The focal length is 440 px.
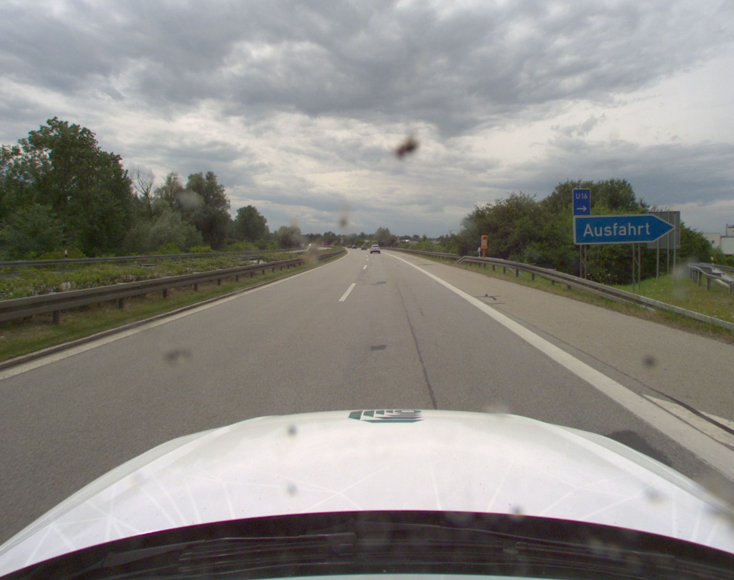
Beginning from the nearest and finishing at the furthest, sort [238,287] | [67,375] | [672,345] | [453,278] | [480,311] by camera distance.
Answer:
[67,375] < [672,345] < [480,311] < [238,287] < [453,278]

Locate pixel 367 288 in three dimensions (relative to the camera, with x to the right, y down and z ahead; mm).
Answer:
(89, -92, 16517)

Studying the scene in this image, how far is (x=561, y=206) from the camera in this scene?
3721cm

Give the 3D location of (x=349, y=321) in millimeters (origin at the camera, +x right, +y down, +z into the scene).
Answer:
(-337, 619, 9111)

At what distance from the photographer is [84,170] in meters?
64.4

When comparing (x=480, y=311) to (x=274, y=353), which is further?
(x=480, y=311)

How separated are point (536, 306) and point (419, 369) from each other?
5958 mm

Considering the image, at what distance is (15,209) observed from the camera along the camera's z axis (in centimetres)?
6149

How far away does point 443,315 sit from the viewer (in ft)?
31.5

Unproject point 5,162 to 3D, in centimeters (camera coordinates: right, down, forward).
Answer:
(-5912, -2074, 7258)

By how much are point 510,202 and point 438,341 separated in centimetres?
2880

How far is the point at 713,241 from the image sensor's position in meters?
38.5

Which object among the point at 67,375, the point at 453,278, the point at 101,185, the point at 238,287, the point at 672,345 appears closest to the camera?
the point at 67,375

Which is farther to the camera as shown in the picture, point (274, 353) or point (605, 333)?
point (605, 333)

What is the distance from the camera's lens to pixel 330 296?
1417 cm

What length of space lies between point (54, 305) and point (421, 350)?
6301 mm

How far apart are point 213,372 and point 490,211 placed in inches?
1175

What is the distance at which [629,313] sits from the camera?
352 inches

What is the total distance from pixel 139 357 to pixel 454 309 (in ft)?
21.6

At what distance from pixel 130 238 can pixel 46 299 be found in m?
72.6

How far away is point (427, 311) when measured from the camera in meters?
10.3

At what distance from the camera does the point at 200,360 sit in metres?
6.41

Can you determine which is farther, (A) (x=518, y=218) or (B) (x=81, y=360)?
(A) (x=518, y=218)
